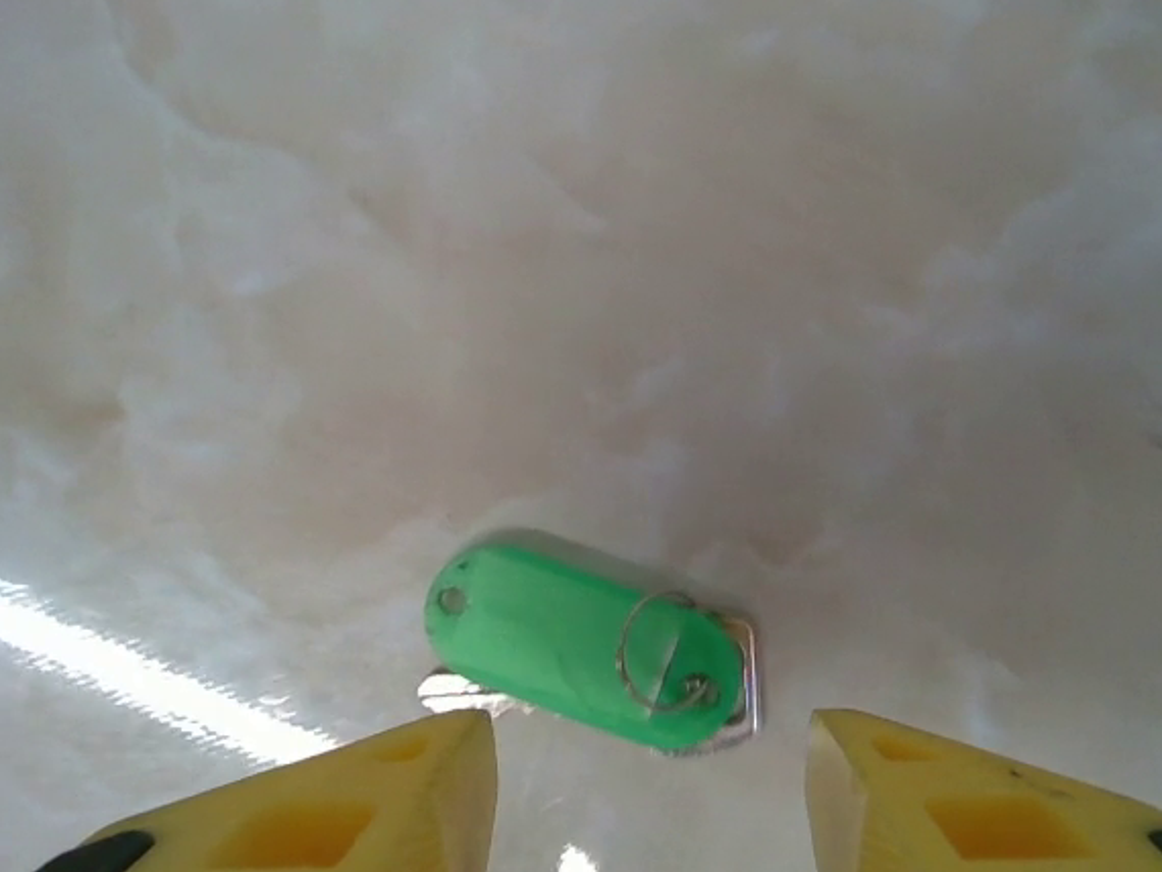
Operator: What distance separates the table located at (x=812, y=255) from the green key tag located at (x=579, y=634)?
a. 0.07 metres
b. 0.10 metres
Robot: a
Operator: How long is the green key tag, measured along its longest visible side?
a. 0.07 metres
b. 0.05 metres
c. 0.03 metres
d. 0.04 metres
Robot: b
